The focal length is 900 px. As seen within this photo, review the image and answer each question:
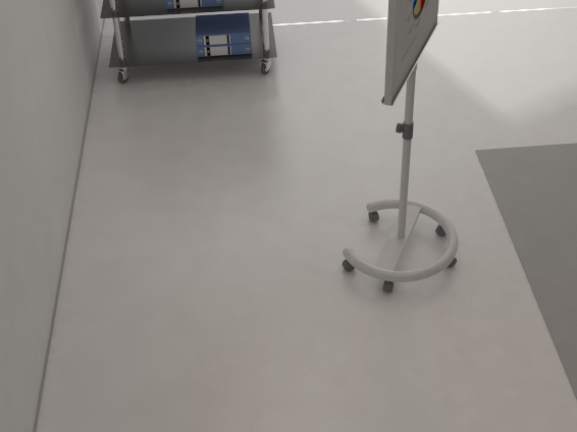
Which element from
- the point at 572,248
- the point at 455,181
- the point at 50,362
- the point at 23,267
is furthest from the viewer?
the point at 455,181

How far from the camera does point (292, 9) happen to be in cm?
583

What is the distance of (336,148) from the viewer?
484cm

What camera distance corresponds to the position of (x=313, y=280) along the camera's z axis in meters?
4.08

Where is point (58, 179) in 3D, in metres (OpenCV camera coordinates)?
(-1.08, -0.17, 4.26)

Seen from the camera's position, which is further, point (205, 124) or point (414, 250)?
point (205, 124)

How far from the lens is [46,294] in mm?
3865

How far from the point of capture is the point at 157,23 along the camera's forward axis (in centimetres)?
567

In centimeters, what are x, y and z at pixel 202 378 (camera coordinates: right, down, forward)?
(-35, 65, 367)

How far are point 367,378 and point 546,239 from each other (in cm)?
120

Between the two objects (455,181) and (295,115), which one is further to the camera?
(295,115)

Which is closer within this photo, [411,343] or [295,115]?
[411,343]

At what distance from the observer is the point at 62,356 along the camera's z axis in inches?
149

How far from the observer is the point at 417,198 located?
4500 mm

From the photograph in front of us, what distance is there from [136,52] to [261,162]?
1.22m

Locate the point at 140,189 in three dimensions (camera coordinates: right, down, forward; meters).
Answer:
(-0.75, -0.14, 4.62)

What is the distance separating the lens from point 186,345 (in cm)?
381

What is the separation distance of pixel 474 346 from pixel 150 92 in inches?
101

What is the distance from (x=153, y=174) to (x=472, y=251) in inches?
66.3

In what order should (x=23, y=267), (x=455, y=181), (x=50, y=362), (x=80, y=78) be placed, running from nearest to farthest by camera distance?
1. (x=23, y=267)
2. (x=50, y=362)
3. (x=455, y=181)
4. (x=80, y=78)

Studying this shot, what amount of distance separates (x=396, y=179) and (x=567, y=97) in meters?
1.29

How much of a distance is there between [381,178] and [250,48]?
4.17 ft

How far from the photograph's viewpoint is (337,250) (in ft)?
13.9
